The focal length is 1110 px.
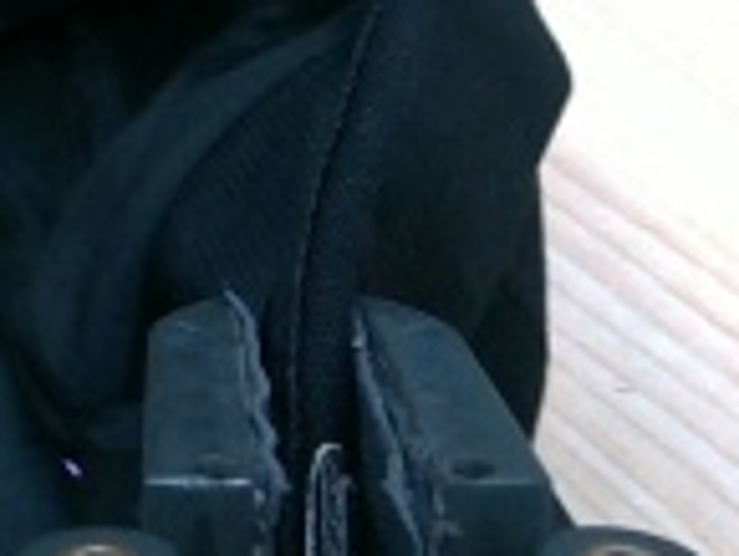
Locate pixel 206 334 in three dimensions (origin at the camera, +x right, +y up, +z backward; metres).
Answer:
(-0.016, -0.005, -0.106)

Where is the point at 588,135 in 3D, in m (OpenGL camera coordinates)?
(0.051, 0.034, -0.281)

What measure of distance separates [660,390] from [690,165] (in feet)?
0.23

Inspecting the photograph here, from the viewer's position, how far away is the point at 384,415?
0.298 ft

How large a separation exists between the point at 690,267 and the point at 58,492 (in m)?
0.15

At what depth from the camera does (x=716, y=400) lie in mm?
229

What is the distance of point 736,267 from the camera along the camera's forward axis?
255mm

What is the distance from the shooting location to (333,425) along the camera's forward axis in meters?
0.10

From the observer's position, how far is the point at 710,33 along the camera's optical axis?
318 mm

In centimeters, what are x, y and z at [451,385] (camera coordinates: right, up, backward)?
(0.6, -0.9, -9.2)

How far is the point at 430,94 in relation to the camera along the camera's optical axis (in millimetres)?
137

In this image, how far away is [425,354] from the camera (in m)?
0.10

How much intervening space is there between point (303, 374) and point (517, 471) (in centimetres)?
2.9

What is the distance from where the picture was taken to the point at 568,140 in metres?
0.28

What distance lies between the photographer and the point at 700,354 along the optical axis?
0.776 ft
